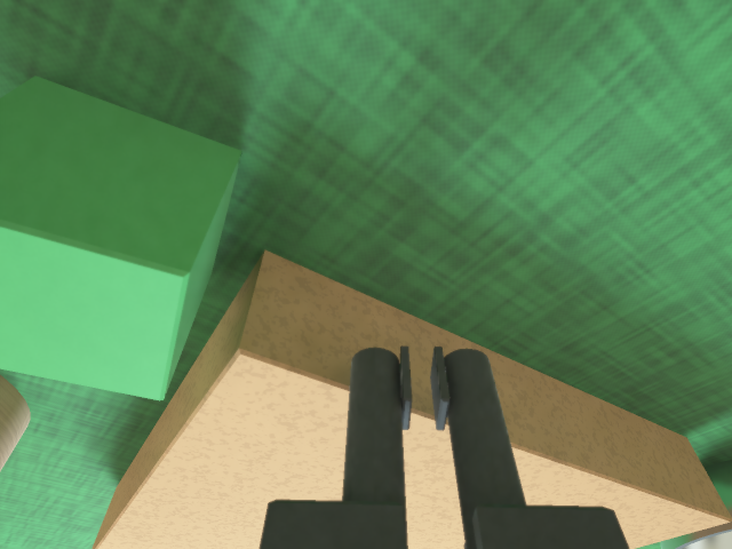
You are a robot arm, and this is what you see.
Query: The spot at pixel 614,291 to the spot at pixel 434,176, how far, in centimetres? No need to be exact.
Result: Around 7 cm.
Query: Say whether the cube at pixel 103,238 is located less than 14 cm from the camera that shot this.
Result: yes
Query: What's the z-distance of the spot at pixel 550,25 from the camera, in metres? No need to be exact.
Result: It's roughly 0.08 m from the lens.
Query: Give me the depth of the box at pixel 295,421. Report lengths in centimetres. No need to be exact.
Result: Depth: 11 cm.
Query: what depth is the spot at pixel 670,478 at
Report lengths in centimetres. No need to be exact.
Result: The spot at pixel 670,478 sits about 16 cm away.
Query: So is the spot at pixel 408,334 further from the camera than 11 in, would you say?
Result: no
